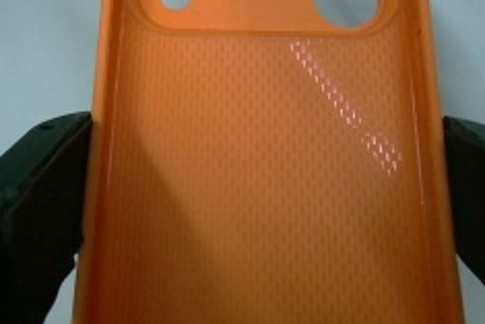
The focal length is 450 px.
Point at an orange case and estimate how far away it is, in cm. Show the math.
Pixel: (269, 228)
Opposite edges: (93, 105), (438, 105)
Size in pixels = 438 − 93 = 345 px
Real size ≈ 6.6 cm
Depth = focal length × real size / size in pixels = 450 × 6.6 / 345 = 8.6 cm
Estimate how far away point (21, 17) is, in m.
0.175
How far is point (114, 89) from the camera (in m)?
0.091
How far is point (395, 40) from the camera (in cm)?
9.5
